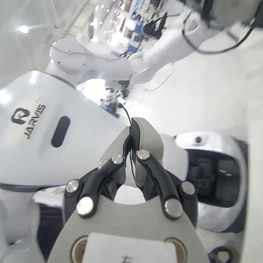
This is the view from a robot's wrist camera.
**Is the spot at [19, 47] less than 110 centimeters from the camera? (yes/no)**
no

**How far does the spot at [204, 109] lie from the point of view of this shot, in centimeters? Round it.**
roughly 121 centimeters

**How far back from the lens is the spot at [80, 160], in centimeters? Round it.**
roughly 29 centimeters

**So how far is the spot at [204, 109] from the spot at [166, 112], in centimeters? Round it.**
roughly 67 centimeters

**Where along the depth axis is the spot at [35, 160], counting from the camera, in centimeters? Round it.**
roughly 24 centimeters

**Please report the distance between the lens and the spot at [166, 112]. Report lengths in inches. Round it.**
roughly 73 inches

